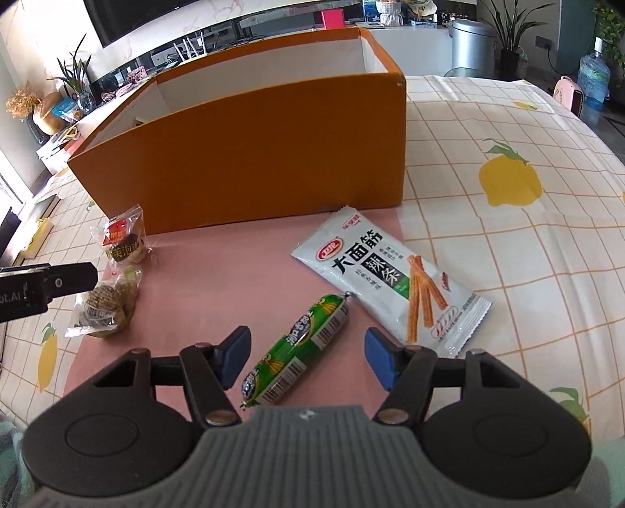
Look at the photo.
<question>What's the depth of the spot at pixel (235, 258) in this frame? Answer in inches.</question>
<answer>9.1 in, roughly.</answer>
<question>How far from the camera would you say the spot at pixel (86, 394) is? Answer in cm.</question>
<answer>It's about 5.2 cm away.</answer>
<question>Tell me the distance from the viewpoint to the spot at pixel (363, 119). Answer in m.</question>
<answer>Its depth is about 0.172 m.</answer>
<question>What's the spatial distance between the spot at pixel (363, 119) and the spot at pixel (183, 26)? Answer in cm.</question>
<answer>The distance is about 189.5 cm.</answer>
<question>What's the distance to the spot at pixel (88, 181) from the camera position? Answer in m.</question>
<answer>Somewhere near 0.209 m.</answer>
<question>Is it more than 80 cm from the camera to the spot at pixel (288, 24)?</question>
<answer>Yes.</answer>
